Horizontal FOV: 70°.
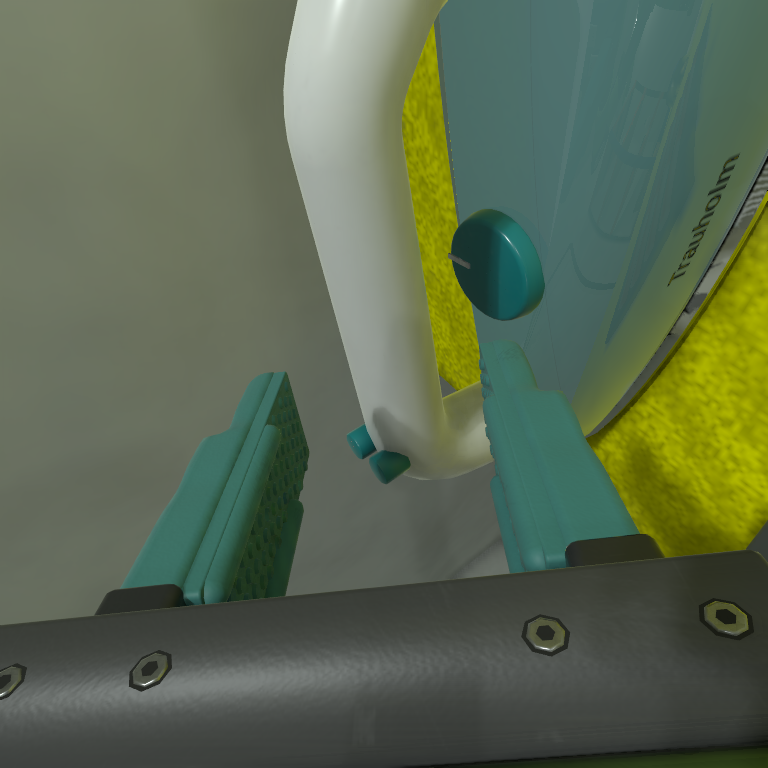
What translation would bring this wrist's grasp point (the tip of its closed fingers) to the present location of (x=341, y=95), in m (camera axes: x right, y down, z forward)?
(-0.011, -0.068, -0.032)

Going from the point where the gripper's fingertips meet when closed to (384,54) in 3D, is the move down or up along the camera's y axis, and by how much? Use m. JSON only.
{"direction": "up", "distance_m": 0.076}

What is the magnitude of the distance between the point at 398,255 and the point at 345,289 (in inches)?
0.72

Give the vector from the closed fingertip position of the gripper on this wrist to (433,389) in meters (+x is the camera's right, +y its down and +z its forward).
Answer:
(0.016, -0.003, 0.040)

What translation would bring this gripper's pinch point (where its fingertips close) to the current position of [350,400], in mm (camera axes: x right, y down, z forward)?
(-39, 14, 471)

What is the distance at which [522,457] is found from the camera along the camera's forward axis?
99 mm

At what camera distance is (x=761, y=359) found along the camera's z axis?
0.219 metres

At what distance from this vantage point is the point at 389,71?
0.399ft

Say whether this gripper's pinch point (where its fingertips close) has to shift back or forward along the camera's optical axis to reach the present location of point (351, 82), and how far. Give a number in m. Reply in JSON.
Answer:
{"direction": "back", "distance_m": 0.033}

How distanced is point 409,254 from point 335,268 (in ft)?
0.069

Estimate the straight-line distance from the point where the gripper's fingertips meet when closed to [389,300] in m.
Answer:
0.029

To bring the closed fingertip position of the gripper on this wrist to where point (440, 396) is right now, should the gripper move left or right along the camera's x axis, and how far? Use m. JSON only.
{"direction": "right", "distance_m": 0.019}

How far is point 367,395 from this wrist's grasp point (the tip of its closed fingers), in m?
0.038

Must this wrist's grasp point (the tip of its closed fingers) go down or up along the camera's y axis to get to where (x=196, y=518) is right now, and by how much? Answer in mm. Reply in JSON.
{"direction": "down", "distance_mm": 19}

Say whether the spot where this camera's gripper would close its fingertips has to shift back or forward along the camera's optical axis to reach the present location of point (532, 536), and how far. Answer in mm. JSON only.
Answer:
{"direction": "back", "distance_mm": 70}

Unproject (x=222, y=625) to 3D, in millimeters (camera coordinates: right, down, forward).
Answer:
(-19, 28, 65)

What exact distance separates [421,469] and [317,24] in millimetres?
151

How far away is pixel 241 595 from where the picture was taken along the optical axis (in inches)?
3.90

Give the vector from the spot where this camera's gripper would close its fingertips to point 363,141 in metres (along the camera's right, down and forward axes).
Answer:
(-0.006, -0.061, -0.026)

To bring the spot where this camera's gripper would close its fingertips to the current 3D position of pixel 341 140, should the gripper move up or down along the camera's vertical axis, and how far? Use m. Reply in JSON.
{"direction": "up", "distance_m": 0.061}
